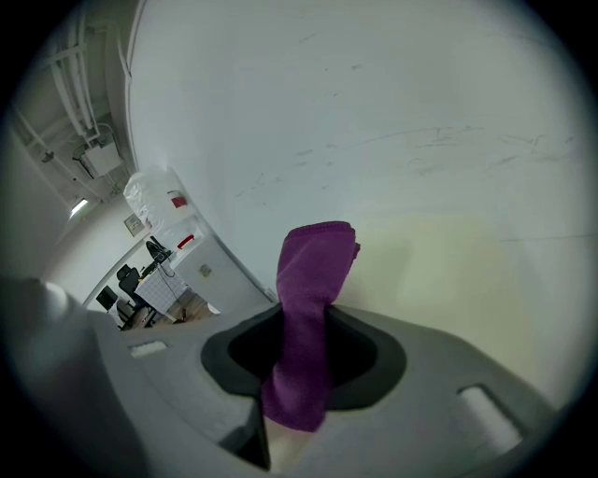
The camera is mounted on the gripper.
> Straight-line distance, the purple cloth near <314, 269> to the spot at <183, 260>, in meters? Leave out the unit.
0.819
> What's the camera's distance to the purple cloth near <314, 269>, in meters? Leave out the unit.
0.105
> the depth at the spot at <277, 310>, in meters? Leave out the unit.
0.094
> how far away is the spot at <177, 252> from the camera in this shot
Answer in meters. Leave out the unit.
0.683
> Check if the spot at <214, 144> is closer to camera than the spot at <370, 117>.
nope
